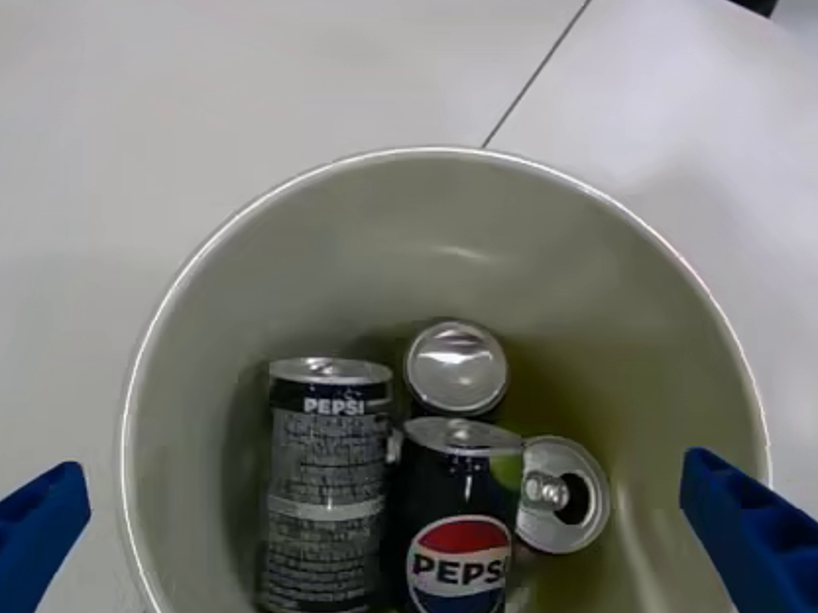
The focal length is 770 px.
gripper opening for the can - 5 cm
